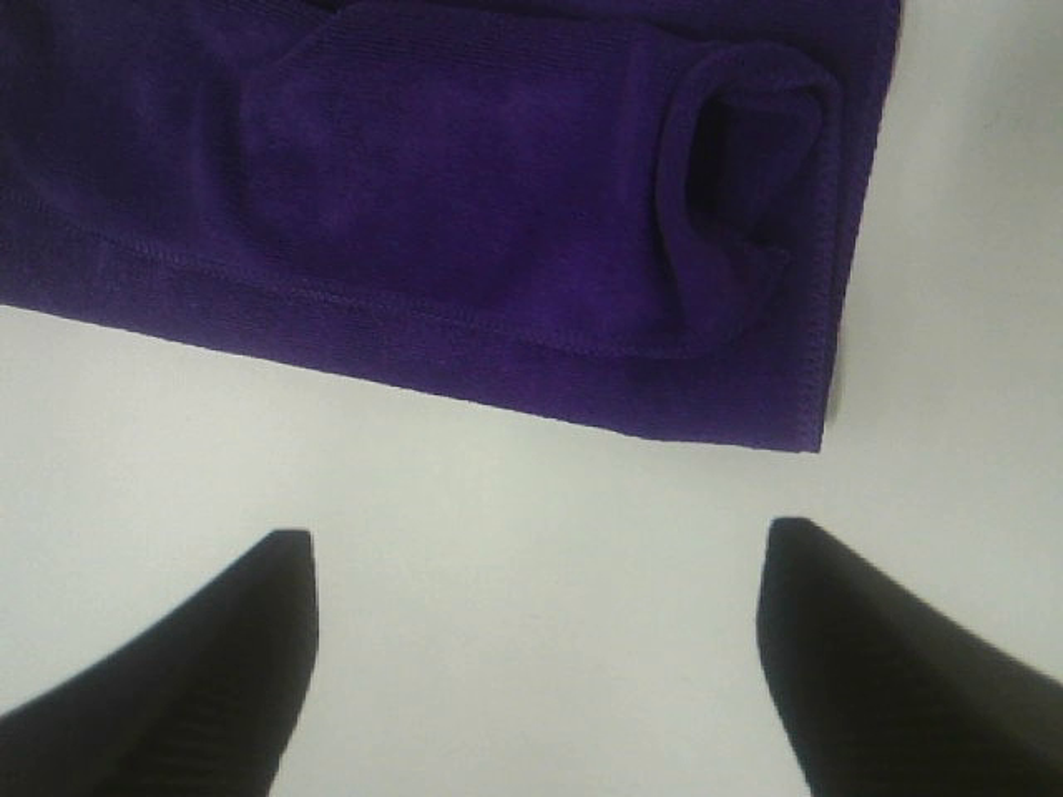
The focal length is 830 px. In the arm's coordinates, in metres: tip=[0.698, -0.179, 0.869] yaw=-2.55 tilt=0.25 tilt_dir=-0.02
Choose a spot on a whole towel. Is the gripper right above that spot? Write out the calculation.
Whole towel: pixel (577, 211)
Where the gripper would land: (606, 397)
Gap right in the picture ≈ -0.008 m
Gap up in the picture ≈ 0.050 m
Picture right, in the arm's axes = (cos(yaw), sin(yaw)) = (cos(-2.55), sin(-2.55)) = (-0.830, -0.558)
Picture up, in the arm's axes = (-sin(yaw), cos(yaw)) = (0.558, -0.830)
Move = gap right × picture right + gap up × picture up = -0.008 × (-0.830, -0.558) + 0.050 × (0.558, -0.830) = (0.035, -0.037) m
Target = tip + move = (0.698, -0.179) + (0.035, -0.037) = (0.733, -0.216) m
Length of the move = √(0.035² + (-0.037)²) = 0.051 m
Lined up (within 0.02 m)? 0.051 ≥ 0.02, so no
